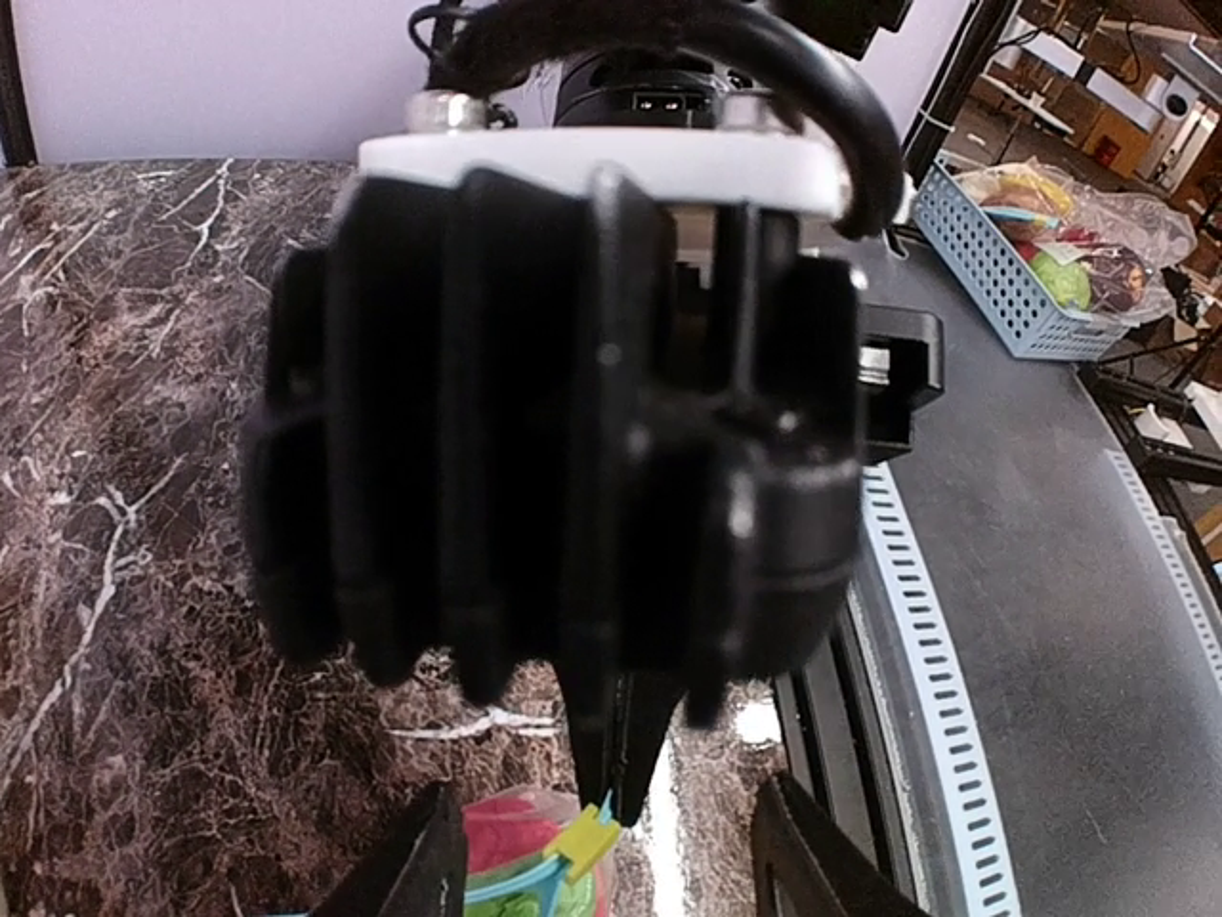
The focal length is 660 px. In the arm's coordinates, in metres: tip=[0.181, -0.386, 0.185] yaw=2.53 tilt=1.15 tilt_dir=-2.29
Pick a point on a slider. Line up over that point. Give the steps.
Slider: pixel (589, 841)
Going straight down, the gripper lands at: (577, 834)
Offset right in the image ≈ 0.002 m
Offset up in the image ≈ -0.001 m
Image right, in the arm's axes = (cos(yaw), sin(yaw)) = (cos(2.53), sin(2.53)) = (-0.819, 0.574)
Image up, in the arm's axes = (-sin(yaw), cos(yaw)) = (-0.574, -0.819)
Move = offset right × image right + offset up × image up = 0.002 × (-0.819, 0.574) + (-0.001) × (-0.574, -0.819) = (-0.001, 0.002) m
Target = tip + move = (0.181, -0.386) + (-0.001, 0.002) = (0.180, -0.384) m
Length of the move = √((-0.001)² + 0.002²) = 0.002 m
Lined up before the move (within 0.02 m)? 0.002 < 0.02, so yes
